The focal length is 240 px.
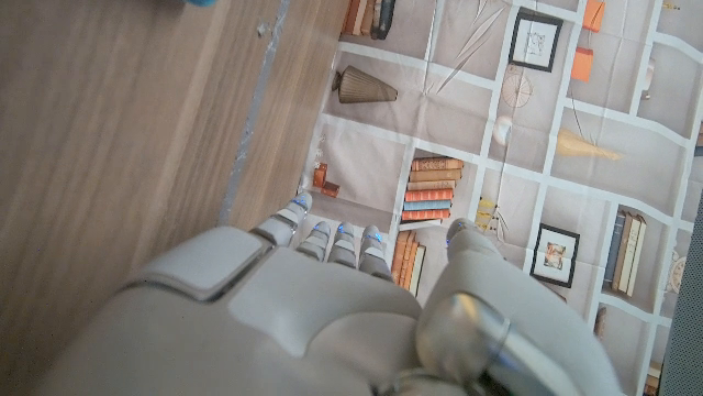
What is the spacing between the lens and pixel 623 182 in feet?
1.639

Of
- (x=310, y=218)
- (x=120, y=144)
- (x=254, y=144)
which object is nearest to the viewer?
(x=120, y=144)

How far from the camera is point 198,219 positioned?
17.3 centimetres

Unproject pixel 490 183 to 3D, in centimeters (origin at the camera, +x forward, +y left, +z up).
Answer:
(49.1, -28.9, 3.9)

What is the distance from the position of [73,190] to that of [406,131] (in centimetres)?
47.3

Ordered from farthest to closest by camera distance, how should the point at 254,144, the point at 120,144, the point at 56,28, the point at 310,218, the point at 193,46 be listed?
the point at 310,218, the point at 254,144, the point at 193,46, the point at 120,144, the point at 56,28

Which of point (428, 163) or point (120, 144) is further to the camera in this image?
point (428, 163)

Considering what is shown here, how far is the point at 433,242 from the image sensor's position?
19.10 inches

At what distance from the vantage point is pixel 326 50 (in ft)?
1.383

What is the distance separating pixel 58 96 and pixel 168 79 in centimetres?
4.7

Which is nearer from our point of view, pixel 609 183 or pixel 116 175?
pixel 116 175

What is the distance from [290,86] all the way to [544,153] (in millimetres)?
511

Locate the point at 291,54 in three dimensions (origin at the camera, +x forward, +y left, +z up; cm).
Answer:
(26.9, 6.1, 15.2)

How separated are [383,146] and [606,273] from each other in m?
0.515

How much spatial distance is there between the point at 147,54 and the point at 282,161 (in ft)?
0.774

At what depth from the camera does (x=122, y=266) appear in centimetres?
11.8

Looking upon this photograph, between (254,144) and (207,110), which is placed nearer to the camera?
(207,110)

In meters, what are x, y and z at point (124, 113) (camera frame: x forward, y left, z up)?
(0.100, 0.091, 0.034)

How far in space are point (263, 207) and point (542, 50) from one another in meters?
0.613

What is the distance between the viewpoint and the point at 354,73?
0.488 metres

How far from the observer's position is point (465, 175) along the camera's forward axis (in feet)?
1.605

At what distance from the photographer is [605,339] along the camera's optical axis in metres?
0.499

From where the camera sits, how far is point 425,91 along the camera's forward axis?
0.490m
